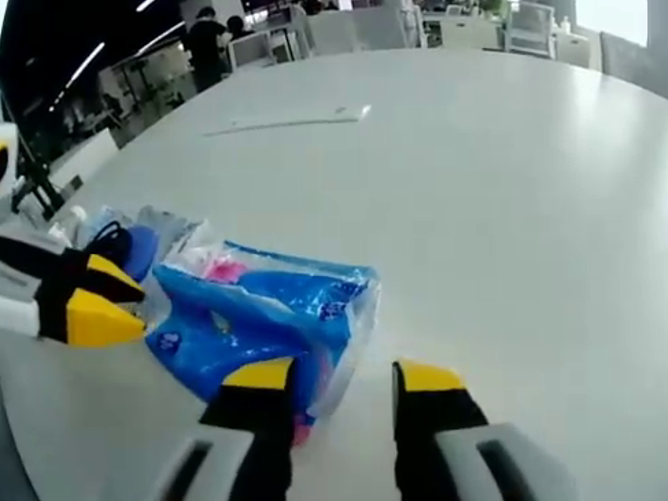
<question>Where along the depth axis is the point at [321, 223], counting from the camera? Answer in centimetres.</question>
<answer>It's roughly 22cm from the lens.</answer>
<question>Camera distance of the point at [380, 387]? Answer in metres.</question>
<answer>It's 0.13m away.</answer>
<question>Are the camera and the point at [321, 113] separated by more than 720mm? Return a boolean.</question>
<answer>False</answer>
